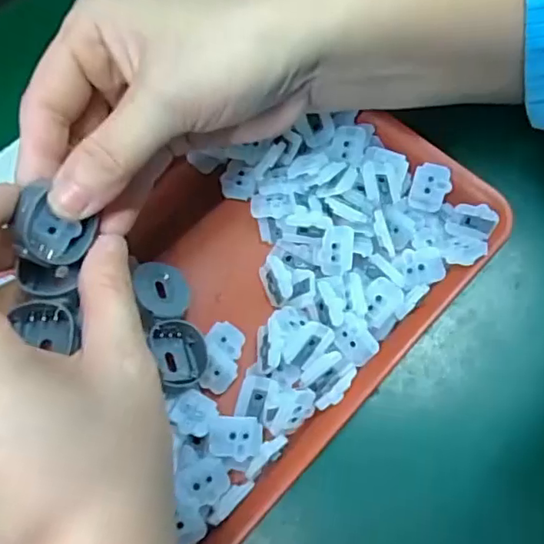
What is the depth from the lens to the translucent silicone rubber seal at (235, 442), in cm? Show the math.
Edge pixels: (207, 439), (262, 439)
Physical span across the line of sight ≈ 2.3 cm
Apparent span = 262 - 207 = 55 px
Focal length ≈ 570 px
Depth = focal length · physical span / apparent span = 570 · 2.3 / 55 = 23.8 cm
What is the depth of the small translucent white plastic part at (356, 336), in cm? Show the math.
Edge pixels: (344, 314), (376, 353)
Physical span across the line of sight ≈ 2.1 cm
Apparent span = √((376 - 344)² + (353 - 314)²) = 50 px
Depth = focal length · physical span / apparent span = 570 · 2.1 / 50 = 23.9 cm
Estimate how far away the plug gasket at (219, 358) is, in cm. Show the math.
Edge pixels: (228, 322), (212, 393)
Physical span across the line of sight ≈ 3.1 cm
Apparent span = √((228 - 212)² + (393 - 322)²) = 73 px
Depth = focal length · physical span / apparent span = 570 · 3.1 / 73 = 24.2 cm
